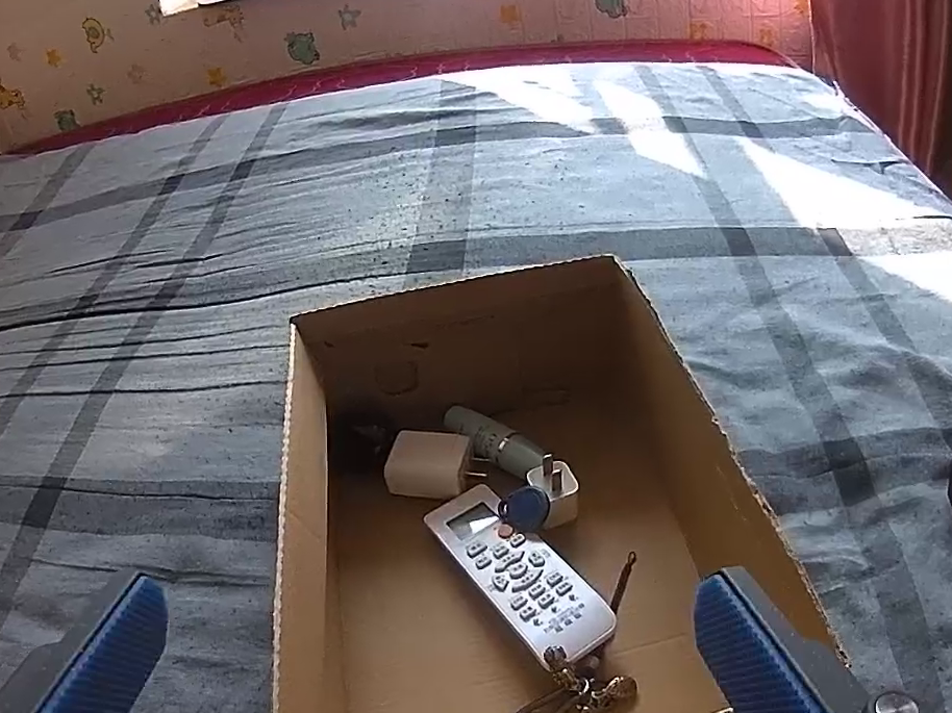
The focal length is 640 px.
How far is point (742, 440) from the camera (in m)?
0.41
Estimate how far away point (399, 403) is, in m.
0.45
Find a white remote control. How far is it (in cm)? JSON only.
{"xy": [521, 588], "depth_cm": 33.6}
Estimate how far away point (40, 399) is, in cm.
56.4
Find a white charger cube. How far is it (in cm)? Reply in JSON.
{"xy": [422, 464], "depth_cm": 41.0}
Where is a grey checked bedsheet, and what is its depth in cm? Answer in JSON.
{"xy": [72, 317], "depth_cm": 66.8}
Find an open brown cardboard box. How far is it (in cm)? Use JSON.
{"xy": [303, 588], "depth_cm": 27.9}
